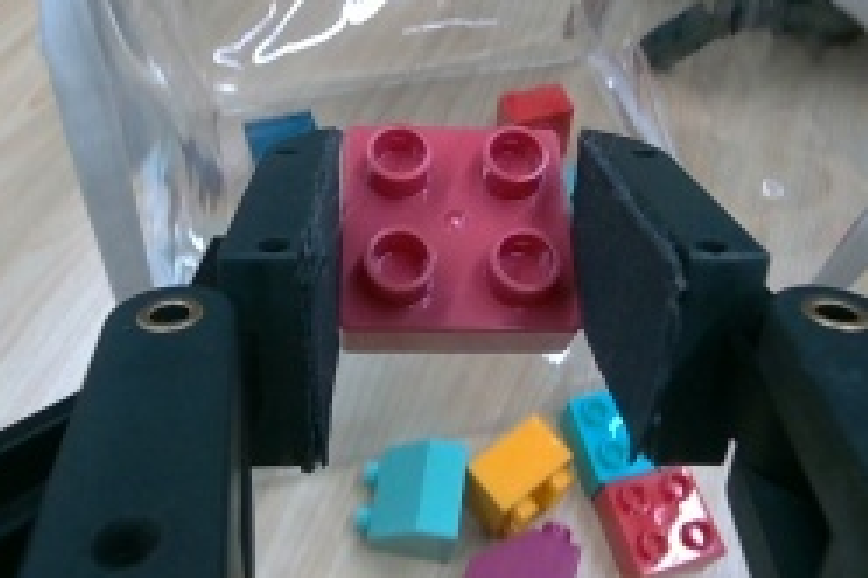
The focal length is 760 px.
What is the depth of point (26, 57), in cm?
41.2
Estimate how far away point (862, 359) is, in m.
0.068
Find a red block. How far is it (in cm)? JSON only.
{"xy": [663, 534], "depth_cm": 25.0}
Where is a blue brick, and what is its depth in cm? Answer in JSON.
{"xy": [596, 432], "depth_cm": 27.3}
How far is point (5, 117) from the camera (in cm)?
38.3
